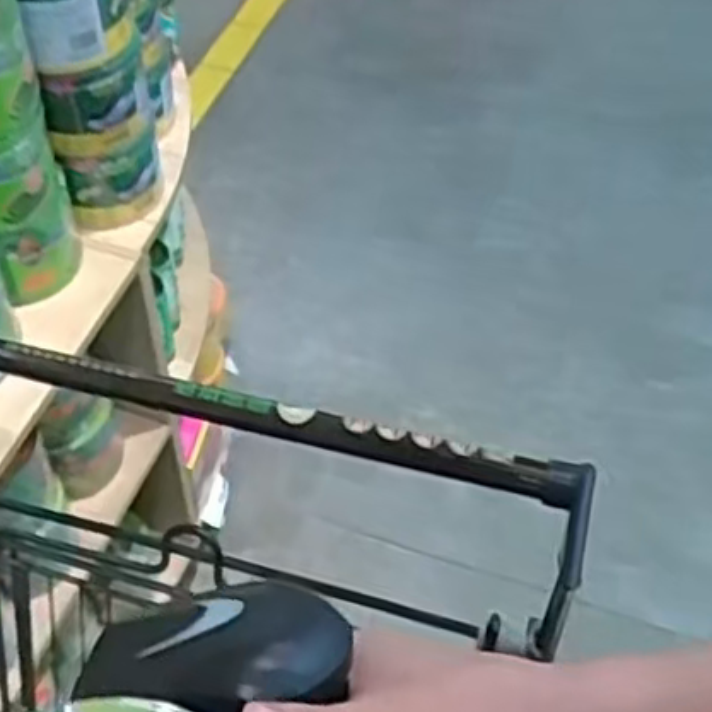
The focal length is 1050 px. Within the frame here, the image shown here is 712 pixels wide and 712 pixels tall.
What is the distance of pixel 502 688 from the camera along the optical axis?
14.80 inches

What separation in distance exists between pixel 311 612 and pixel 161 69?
1063mm

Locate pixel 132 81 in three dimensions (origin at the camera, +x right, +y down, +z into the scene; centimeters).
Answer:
(-24.4, -29.9, 112.2)

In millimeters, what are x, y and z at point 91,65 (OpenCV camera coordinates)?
(-277, -303, 1074)

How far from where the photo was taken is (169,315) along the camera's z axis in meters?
1.508

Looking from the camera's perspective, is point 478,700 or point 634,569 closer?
point 478,700

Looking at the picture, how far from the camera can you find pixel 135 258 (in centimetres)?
122.4

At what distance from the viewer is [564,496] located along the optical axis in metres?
0.740

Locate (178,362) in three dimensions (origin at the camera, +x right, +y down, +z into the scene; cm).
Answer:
(-26.5, 1.0, 154.1)

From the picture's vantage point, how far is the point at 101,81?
3.581ft

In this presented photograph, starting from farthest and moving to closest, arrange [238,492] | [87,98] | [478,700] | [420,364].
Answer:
[420,364]
[238,492]
[87,98]
[478,700]

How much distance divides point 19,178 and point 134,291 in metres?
0.256

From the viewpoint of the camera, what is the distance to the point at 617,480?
6.276 ft

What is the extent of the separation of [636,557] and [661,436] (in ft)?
0.918

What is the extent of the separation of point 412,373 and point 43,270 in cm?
111.9

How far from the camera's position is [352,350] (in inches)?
83.00

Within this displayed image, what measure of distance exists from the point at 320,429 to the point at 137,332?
0.583 m

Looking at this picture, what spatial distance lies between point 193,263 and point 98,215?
0.496 meters

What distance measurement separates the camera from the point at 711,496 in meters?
1.921

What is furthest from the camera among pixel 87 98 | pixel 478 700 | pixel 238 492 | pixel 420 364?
pixel 420 364

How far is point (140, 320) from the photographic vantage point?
1.279 m

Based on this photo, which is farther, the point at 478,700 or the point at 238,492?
the point at 238,492
